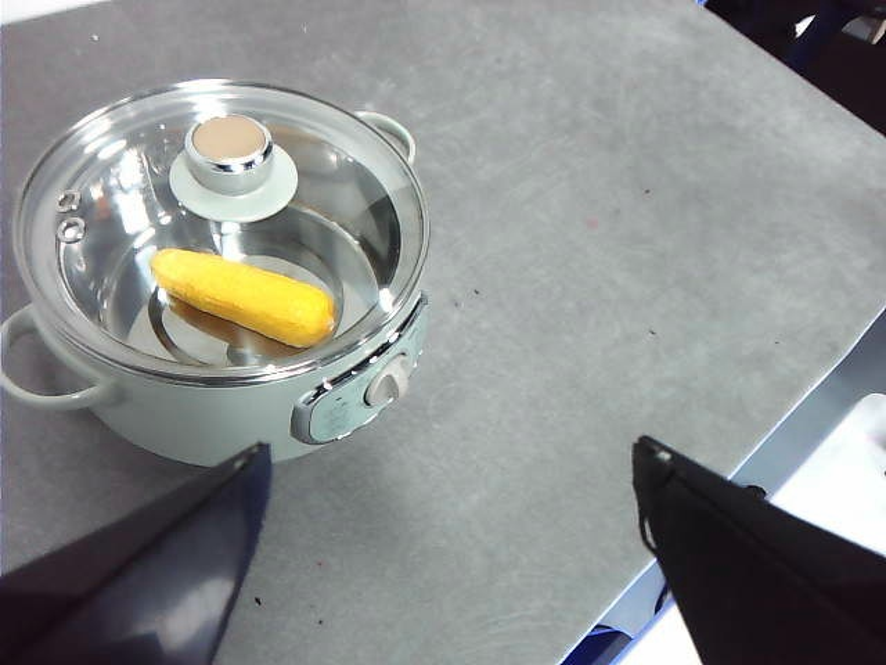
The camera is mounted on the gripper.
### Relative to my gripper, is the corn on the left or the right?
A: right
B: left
B

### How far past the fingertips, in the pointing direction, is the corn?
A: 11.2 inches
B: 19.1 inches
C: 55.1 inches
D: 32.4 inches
A

